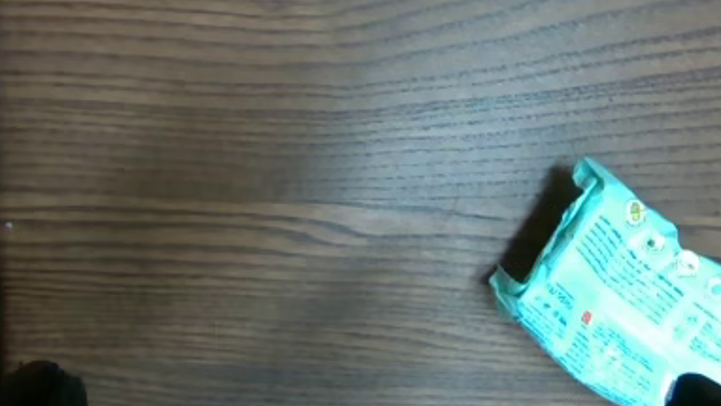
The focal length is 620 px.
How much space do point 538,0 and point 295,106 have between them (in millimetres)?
117

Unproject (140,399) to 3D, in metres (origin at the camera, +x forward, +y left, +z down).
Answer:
(0.267, 0.095, 0.085)

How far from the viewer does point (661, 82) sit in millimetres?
271

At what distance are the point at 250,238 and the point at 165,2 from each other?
108mm

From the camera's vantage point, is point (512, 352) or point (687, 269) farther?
point (512, 352)

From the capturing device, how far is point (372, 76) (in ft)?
0.873

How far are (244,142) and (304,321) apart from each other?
82 millimetres

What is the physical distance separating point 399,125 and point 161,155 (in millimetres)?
103

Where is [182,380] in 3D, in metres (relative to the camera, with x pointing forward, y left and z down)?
(0.268, 0.077, 0.077)

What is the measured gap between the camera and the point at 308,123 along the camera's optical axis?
266mm

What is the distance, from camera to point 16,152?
262 millimetres

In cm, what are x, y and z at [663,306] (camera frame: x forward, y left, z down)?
(25.2, -12.5, 4.3)

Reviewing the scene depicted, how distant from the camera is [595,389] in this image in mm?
253

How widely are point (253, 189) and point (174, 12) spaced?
84 mm

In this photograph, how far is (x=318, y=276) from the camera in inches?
10.56

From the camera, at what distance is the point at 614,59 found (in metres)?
0.270

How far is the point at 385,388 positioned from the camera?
0.271m

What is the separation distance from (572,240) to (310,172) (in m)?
0.112

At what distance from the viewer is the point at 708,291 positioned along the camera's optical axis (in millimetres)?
253
